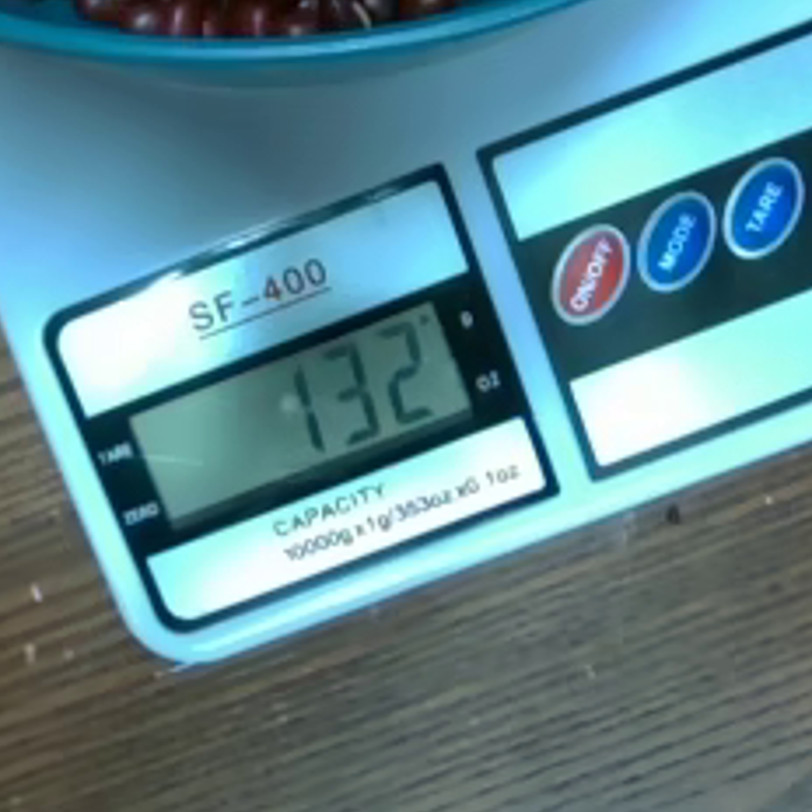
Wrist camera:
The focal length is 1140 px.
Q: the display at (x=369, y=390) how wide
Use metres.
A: 0.02 metres
